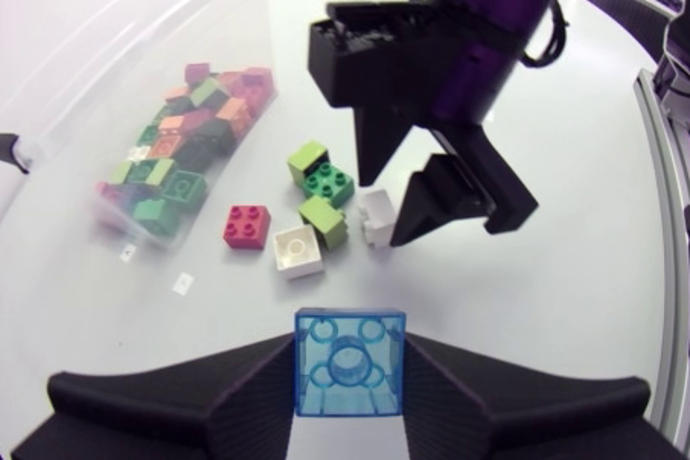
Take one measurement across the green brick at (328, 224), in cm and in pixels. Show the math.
Real span ≈ 4.1 cm
Edges: (309, 200), (343, 241)
Apparent span = sqrt((343 - 309)^2 + (241 - 200)^2) = 53 px
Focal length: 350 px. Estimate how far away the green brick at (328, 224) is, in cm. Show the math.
Distance = focal length * real span / apparent span = 350 * 4.1 / 53 = 27.1 cm
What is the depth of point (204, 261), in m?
0.281
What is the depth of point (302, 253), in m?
0.251
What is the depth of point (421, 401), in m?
0.076
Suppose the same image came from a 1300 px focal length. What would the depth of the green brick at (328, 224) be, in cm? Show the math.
Distance = focal length * real span / apparent span = 1300 * 4.1 / 53 = 100.6 cm
